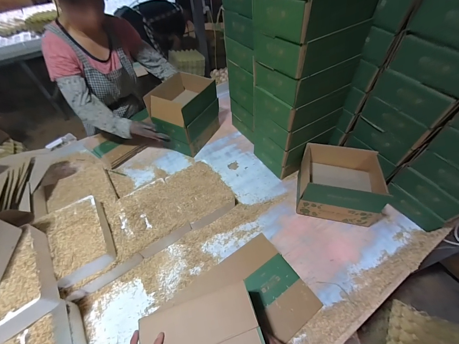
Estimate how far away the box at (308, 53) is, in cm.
65.9
